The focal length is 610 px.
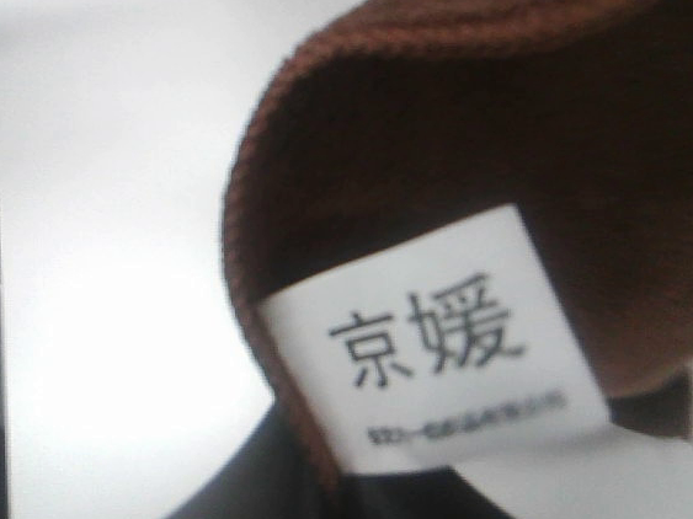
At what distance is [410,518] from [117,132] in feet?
0.892

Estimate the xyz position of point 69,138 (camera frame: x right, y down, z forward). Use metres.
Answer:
(-0.134, -0.059, 0.295)

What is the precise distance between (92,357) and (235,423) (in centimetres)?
6.9

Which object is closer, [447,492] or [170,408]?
[447,492]

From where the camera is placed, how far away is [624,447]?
26.3cm

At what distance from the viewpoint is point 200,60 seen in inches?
11.92

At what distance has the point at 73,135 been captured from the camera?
11.63 inches

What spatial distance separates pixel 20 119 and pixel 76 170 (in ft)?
0.130

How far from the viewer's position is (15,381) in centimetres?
26.7

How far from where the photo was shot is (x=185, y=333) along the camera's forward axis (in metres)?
0.268

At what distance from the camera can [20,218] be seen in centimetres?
28.6

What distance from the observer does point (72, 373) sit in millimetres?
265

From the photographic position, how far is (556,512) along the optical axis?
25.5cm

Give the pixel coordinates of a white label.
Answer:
(433, 338)

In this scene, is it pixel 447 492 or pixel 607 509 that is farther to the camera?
pixel 607 509

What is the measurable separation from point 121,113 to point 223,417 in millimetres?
155

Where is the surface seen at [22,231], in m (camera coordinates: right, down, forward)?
(-0.151, -0.013, 0.284)
